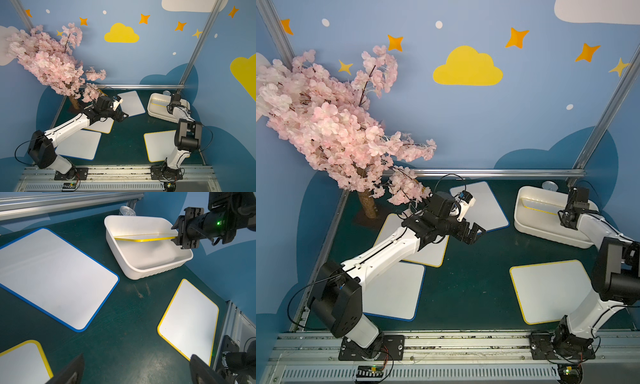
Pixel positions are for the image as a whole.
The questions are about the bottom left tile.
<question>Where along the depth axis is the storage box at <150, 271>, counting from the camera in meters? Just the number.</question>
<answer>0.361</answer>
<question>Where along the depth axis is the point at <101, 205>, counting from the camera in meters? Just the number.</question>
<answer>0.480</answer>
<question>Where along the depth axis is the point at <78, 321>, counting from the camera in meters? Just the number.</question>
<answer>0.278</answer>
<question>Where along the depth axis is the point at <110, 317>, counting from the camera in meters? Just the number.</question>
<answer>0.306</answer>
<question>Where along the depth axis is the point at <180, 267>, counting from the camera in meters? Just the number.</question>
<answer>0.501</answer>
